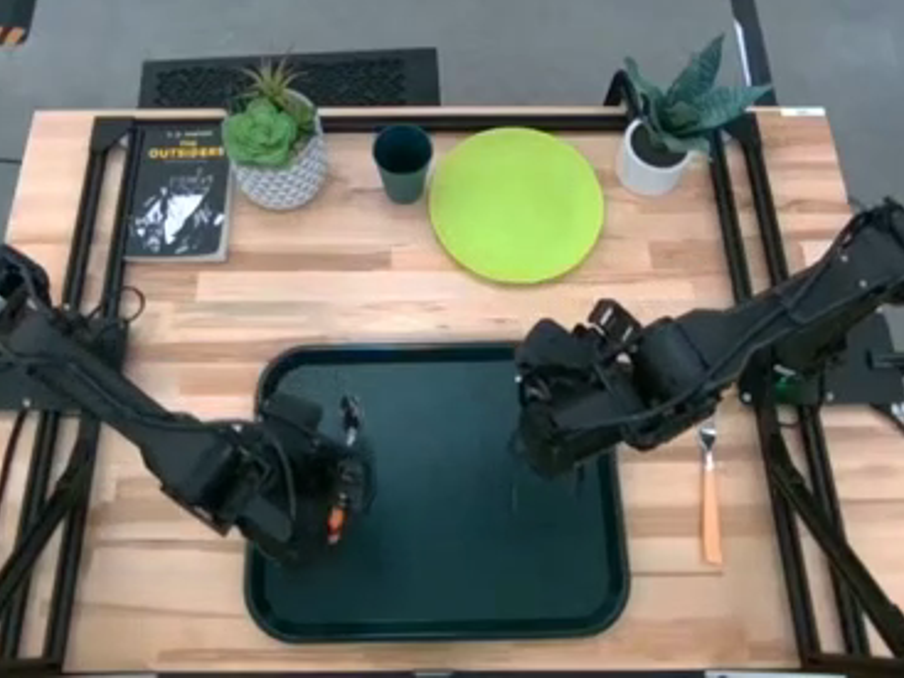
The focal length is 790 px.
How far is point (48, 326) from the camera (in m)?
0.64
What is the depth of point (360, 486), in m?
0.80
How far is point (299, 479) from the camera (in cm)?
81.7
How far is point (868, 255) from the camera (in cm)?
61.6
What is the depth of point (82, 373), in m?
0.66
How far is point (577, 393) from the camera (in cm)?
65.2
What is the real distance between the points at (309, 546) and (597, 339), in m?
0.34
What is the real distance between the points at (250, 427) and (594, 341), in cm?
40.4
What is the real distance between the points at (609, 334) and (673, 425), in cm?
17.6
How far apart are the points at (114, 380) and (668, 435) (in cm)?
45.9
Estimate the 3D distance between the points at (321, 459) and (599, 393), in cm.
34.2
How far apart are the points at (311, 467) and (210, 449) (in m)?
0.16
